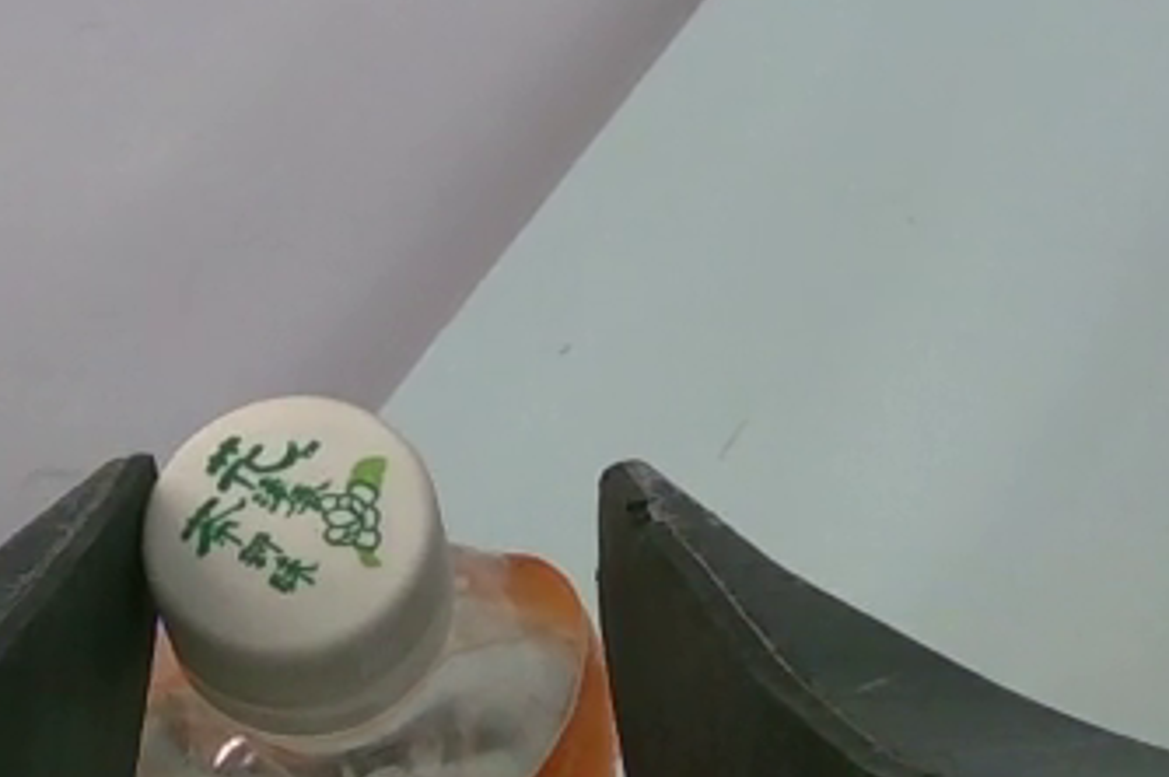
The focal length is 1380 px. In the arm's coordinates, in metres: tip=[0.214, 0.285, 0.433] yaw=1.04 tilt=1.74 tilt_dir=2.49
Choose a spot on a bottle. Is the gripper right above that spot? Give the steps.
Bottle: pixel (383, 747)
Going straight down, the gripper lands at: (485, 597)
Error right in the picture ≈ -0.014 m
Error up in the picture ≈ -0.015 m
Picture right, in the arm's axes = (cos(yaw), sin(yaw)) = (cos(1.04), sin(1.04)) = (0.506, 0.862)
Picture up, in the arm's axes = (-sin(yaw), cos(yaw)) = (-0.862, 0.506)
Move = error right * picture right + error up * picture up = -0.014 * (0.506, 0.862) + (-0.015) * (-0.862, 0.506) = (0.006, -0.020) m
Target = tip + move = (0.214, 0.285) + (0.006, -0.020) = (0.220, 0.265) m
Length of the move = sqrt(0.006^2 + (-0.020)^2) = 0.021 m
Lined up (within 0.02 m)? 0.021 >= 0.02, so no
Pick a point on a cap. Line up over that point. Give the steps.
Cap: pixel (295, 547)
Going straight down, the gripper lands at: (485, 597)
Error right in the picture ≈ -0.001 m
Error up in the picture ≈ -0.016 m, after correcting for the viewing angle (in raw pixels, the point is above the landing spot)
Picture right, in the arm's axes = (cos(yaw), sin(yaw)) = (cos(1.04), sin(1.04)) = (0.506, 0.862)
Picture up, in the arm's axes = (-sin(yaw), cos(yaw)) = (-0.862, 0.506)
Move = error right * picture right + error up * picture up = -0.001 * (0.506, 0.862) + (-0.016) * (-0.862, 0.506) = (0.013, -0.009) m
Target = tip + move = (0.214, 0.285) + (0.013, -0.009) = (0.227, 0.276) m
Length of the move = sqrt(0.013^2 + (-0.009)^2) = 0.016 m
Already lined up (within 0.02 m)? 0.016 < 0.02, so yes
